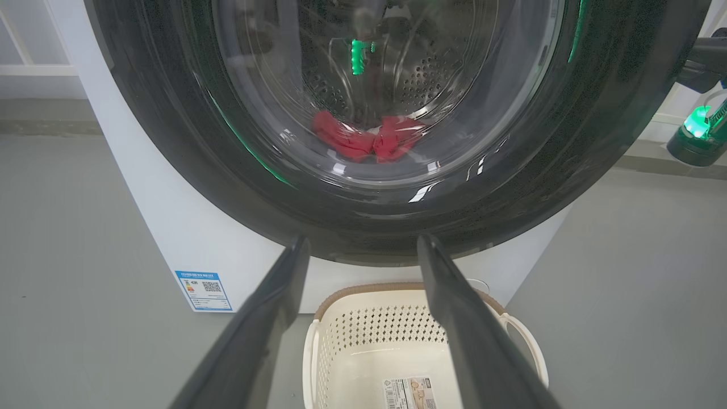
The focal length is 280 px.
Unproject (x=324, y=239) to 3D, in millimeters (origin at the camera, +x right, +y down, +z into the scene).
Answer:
(-48, 26, 354)

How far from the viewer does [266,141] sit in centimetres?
32.2

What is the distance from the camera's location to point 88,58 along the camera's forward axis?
0.251 metres

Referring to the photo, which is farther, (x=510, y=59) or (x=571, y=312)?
(x=571, y=312)

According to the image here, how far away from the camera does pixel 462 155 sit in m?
0.343

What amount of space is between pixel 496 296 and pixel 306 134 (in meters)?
0.438

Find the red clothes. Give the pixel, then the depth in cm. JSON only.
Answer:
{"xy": [368, 139], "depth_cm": 37.3}

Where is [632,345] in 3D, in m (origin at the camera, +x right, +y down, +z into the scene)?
(0.558, 0.260, 0.546)

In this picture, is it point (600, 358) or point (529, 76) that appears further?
point (600, 358)

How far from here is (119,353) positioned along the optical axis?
0.471 m

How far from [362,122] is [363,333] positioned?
0.353 meters

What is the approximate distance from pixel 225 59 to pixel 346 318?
0.388 meters

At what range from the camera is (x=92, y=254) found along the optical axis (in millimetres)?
638

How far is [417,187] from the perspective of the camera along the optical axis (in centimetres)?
35.1

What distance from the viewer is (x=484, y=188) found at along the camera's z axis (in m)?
0.325

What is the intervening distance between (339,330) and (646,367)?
1.969 ft

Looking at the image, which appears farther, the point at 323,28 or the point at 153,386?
the point at 153,386

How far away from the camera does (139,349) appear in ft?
1.570
